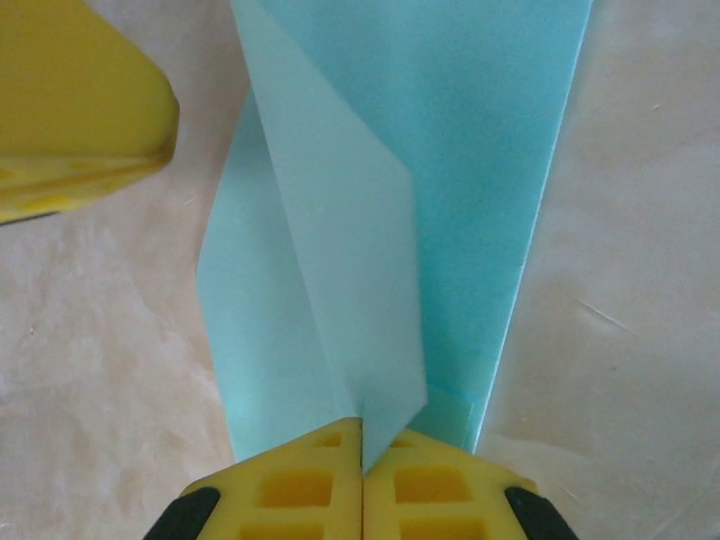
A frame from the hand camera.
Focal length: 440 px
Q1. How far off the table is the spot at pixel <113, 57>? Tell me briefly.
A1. Its height is 57 mm.

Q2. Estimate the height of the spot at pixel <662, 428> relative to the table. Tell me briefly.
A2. It's 0 mm up.

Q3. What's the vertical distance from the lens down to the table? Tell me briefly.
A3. The camera is at 88 mm.

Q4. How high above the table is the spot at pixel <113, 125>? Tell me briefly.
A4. Its height is 55 mm.

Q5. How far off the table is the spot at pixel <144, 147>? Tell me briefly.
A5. It's 49 mm up.

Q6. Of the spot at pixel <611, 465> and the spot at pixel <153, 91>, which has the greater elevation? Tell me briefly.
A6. It's the spot at pixel <153, 91>.

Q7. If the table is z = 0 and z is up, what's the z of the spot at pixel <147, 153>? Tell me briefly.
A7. Its height is 49 mm.

